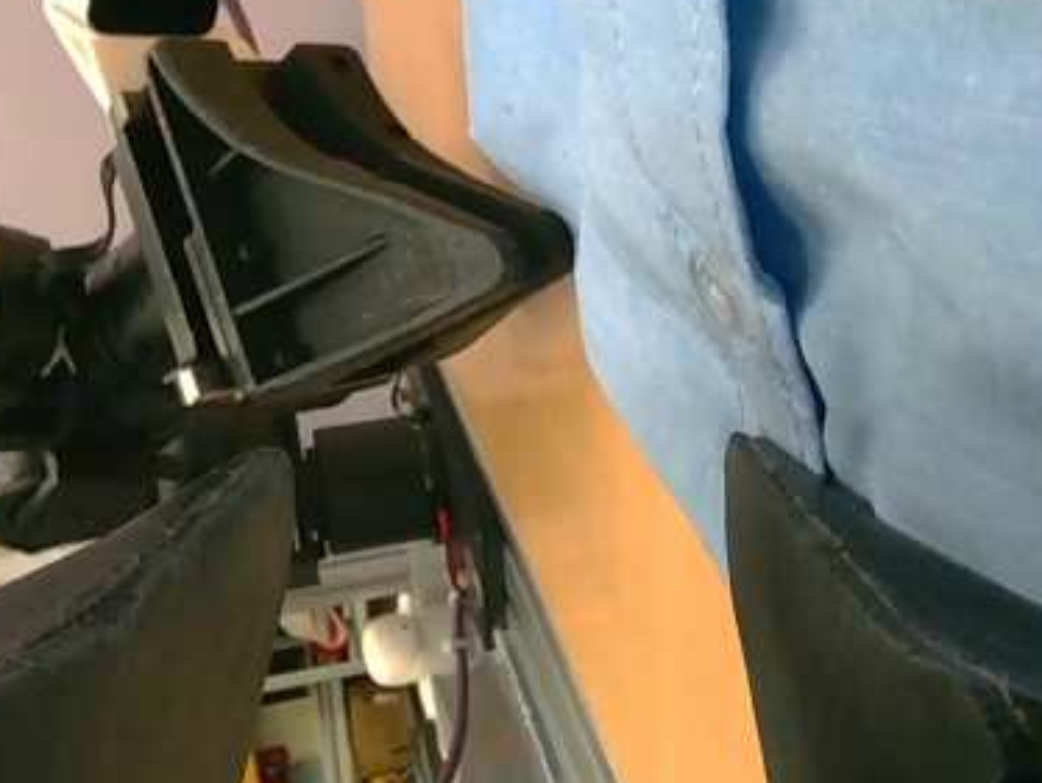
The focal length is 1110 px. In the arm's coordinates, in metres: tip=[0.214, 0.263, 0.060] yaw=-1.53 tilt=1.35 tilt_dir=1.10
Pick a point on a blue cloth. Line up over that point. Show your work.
Blue cloth: pixel (951, 12)
Spot straight below the gripper: (741, 436)
Gap right in the picture: about 0.035 m
Gap up in the picture: about 0.062 m
Picture right, in the arm's axes = (cos(yaw), sin(yaw)) = (cos(-1.53), sin(-1.53)) = (0.041, -0.999)
Picture up, in the arm's axes = (-sin(yaw), cos(yaw)) = (0.999, 0.041)
Move = gap right * picture right + gap up * picture up = 0.035 * (0.041, -0.999) + 0.062 * (0.999, 0.041) = (0.063, -0.032) m
New position = tip + move = (0.214, 0.263) + (0.063, -0.032) = (0.277, 0.231) m
Distance to move = sqrt(0.063^2 + (-0.032)^2) = 0.071 m
Lined up already (within 0.02 m)? 0.071 >= 0.02, so no
